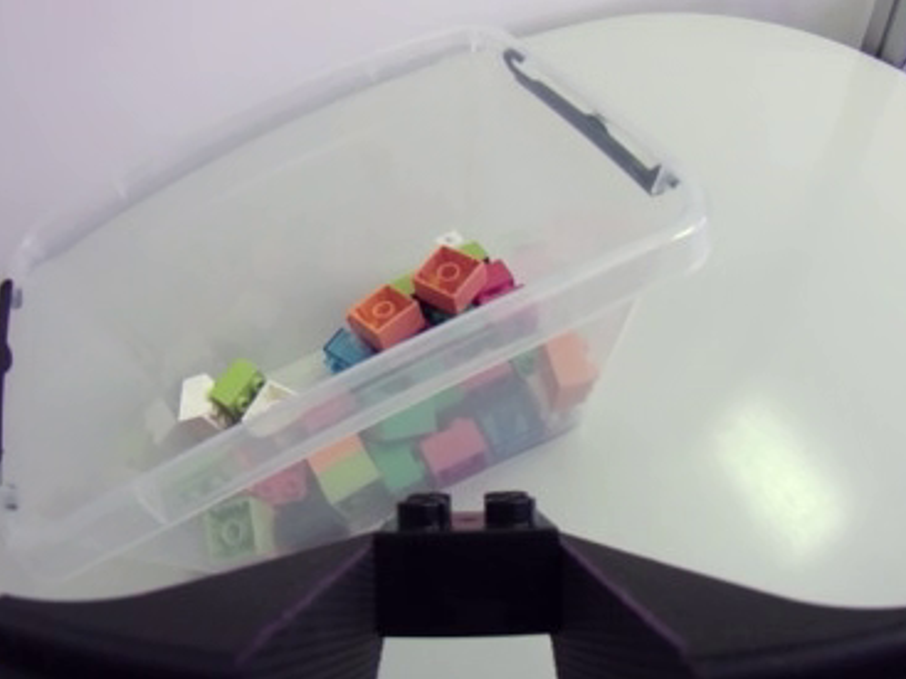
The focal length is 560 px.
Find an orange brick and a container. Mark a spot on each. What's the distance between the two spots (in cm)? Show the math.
Orange brick: pixel (386, 314), depth ~ 32.3 cm
Container: pixel (443, 144), depth ~ 29.7 cm
Offset across the image ~ 10.2 cm
Depth offset = 32.3 - 29.7 = 2.6 cm
Straight-line distance = sqrt(offset across the image**2 + depth offset**2) = sqrt(10.2**2 + 2.6**2) = 10.5 cm
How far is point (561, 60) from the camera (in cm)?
53.4
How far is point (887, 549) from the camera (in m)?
0.27
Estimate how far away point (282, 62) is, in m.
0.48
